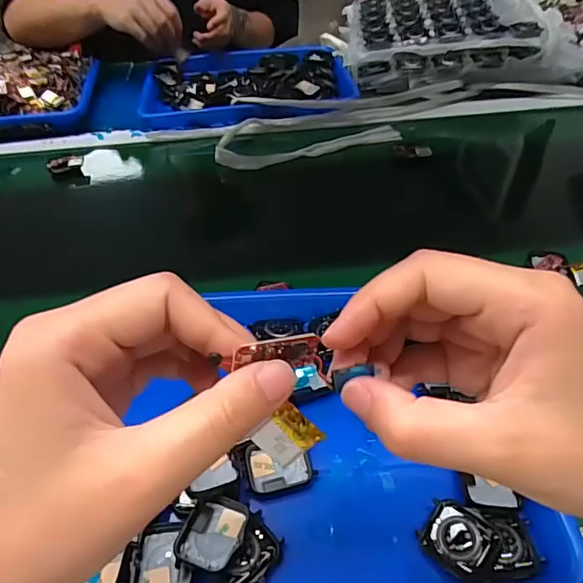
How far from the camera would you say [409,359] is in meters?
0.20

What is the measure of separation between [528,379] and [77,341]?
0.14 metres

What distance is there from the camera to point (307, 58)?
83.1 cm

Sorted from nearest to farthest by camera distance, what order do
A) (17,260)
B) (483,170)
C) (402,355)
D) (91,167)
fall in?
(402,355) → (91,167) → (17,260) → (483,170)

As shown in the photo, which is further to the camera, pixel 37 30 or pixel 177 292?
pixel 37 30

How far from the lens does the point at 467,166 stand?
1.88 metres

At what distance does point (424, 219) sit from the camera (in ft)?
6.67

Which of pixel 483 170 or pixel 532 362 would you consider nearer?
pixel 532 362

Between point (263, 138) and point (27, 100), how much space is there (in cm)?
35.0

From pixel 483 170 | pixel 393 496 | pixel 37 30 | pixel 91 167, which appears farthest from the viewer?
pixel 483 170

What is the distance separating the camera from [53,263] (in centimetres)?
175.0

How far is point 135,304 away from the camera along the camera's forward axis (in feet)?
0.48

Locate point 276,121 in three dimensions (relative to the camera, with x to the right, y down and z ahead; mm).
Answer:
(-21, -244, 721)

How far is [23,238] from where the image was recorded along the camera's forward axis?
1645 mm

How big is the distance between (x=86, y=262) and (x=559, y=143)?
1.66m

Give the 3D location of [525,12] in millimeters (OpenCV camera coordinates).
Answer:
(375, -447, 804)

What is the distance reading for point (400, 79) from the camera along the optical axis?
77.0 cm

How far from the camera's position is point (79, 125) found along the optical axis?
2.430 ft

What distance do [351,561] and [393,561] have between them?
25 millimetres

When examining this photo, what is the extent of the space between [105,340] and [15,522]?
0.162 feet

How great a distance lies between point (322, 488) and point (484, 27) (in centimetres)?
72.4

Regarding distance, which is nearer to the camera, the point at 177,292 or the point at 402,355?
the point at 177,292

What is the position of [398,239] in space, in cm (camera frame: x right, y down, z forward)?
(44.4, -21.7, 207.5)
